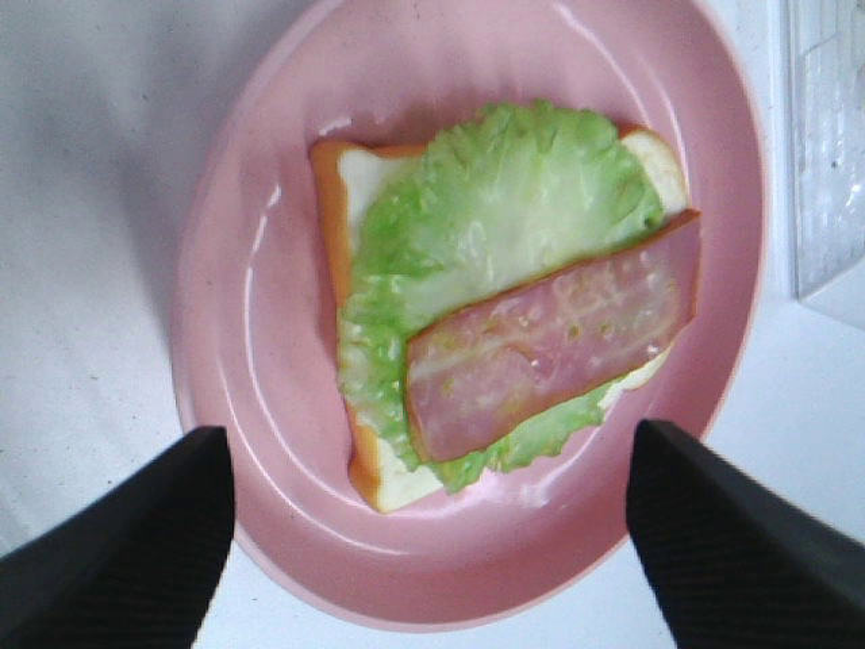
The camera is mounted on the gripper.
Q1. Would panning the wrist camera slightly right bring the plate near [256, 340] nearer the image centre?
A1. no

Q2. If the image were displayed upside down on a monitor, which of the bacon or the lettuce would a viewer see further down the screen?
A2. the lettuce

